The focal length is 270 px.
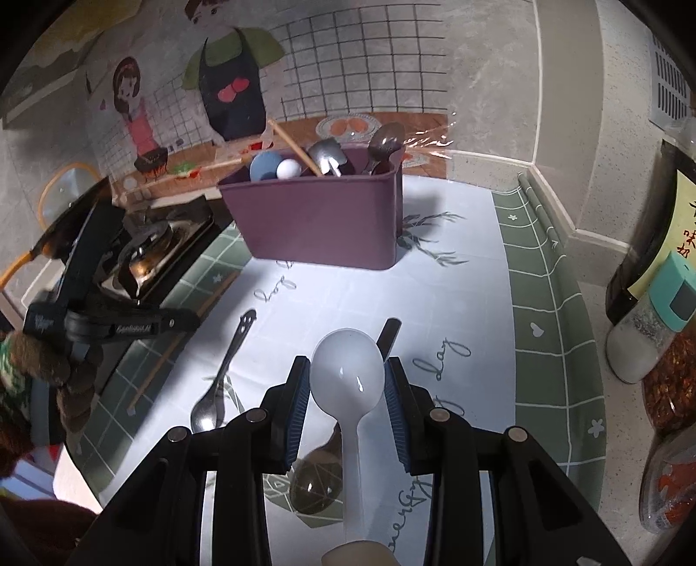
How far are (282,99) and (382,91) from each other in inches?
7.05

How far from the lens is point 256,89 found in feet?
1.196

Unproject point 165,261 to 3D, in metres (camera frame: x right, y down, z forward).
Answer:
(-0.273, -0.051, 0.334)

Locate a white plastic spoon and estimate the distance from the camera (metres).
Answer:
(348, 392), 0.133 metres

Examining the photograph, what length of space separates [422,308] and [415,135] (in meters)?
0.301

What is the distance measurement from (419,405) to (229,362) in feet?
0.613

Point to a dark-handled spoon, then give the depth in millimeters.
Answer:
(316,479), 145 millimeters

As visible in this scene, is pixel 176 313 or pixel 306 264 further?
pixel 306 264

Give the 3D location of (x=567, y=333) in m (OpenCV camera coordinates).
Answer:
(0.193, 0.032, 0.173)

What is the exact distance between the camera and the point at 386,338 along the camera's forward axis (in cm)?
21.5

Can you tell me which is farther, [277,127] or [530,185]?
[530,185]

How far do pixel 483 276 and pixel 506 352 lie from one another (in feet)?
0.287

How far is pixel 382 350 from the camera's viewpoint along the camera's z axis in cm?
20.8

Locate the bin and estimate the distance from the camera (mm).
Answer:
(322, 222), 242 mm

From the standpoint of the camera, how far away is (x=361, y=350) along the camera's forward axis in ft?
0.478

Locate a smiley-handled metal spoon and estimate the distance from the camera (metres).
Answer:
(208, 411), 0.186 metres

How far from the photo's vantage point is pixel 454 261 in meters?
0.265

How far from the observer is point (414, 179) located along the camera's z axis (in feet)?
1.322

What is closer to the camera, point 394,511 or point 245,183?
point 394,511

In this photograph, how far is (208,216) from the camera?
0.397 m

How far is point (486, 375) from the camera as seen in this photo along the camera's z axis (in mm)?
177
